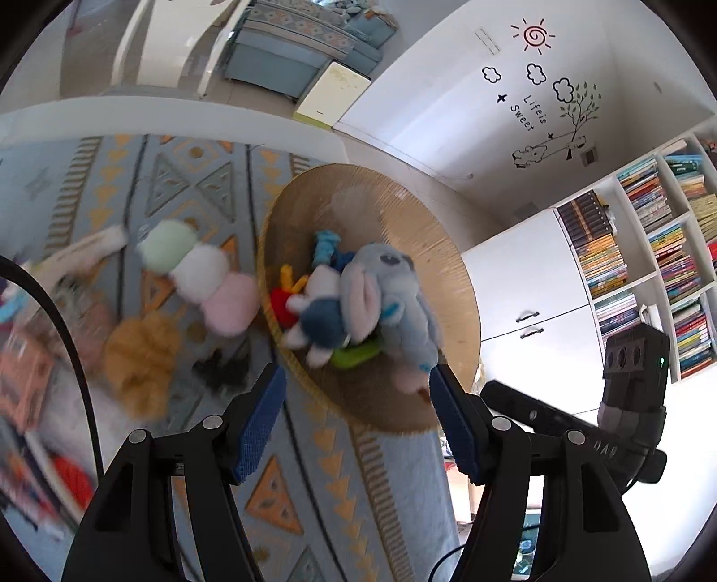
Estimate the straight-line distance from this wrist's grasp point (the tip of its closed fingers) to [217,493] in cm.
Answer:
9.1

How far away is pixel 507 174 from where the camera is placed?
2326mm

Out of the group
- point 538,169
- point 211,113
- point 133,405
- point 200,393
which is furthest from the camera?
point 538,169

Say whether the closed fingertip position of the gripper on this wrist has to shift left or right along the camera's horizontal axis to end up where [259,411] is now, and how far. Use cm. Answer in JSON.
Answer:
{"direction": "left", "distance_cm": 3.2}

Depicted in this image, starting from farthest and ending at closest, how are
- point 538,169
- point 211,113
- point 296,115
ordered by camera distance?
point 538,169 > point 296,115 > point 211,113

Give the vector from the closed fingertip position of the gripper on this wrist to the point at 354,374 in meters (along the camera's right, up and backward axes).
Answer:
(-0.001, -0.037, -0.121)

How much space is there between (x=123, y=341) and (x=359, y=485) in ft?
0.764

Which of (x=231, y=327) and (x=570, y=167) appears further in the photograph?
(x=570, y=167)

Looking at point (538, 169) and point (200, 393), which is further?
point (538, 169)

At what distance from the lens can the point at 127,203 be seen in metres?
0.171

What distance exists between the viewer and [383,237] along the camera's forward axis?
1.053ft

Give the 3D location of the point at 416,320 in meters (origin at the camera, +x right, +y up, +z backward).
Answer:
(0.051, -0.019, -0.226)

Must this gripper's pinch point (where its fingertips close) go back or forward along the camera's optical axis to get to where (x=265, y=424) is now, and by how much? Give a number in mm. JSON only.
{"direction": "back", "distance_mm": 45}

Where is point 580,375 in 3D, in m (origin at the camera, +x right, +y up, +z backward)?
(0.997, -0.345, -0.881)

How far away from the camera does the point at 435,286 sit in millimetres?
331

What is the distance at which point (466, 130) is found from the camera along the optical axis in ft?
5.915

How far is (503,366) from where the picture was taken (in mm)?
1214

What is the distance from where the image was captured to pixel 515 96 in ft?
4.617

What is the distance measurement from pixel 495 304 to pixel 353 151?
1.351 m

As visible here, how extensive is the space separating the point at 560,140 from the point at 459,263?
108.90 inches

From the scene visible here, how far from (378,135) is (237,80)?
1.132m

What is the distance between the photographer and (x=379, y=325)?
0.710 feet

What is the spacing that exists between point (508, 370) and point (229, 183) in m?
1.388

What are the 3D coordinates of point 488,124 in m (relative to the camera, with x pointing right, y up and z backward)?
(1.081, 1.410, -1.723)

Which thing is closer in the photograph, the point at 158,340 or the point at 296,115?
the point at 158,340

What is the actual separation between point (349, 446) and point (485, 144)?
2538 millimetres

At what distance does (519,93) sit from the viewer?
1.369m
